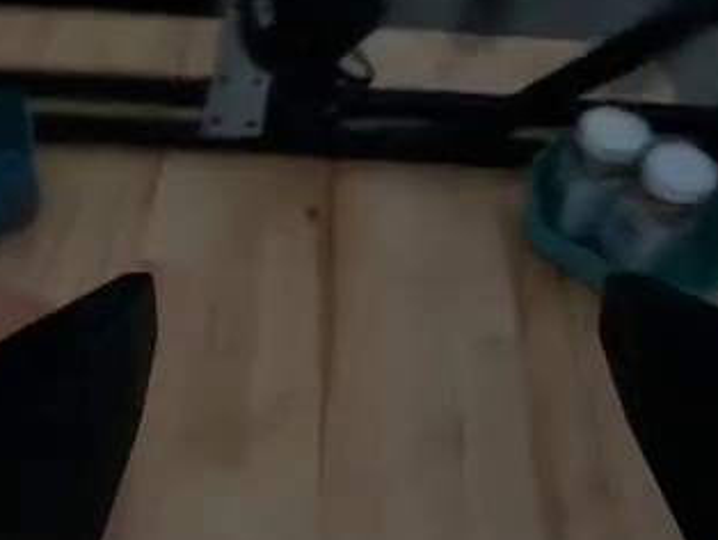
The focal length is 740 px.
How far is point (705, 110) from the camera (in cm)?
60.1
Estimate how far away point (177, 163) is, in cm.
63.1
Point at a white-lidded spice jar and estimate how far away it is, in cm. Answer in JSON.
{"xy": [657, 207], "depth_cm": 50.0}
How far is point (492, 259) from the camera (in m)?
0.575
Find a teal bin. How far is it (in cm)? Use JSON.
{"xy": [696, 266], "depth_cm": 53.9}
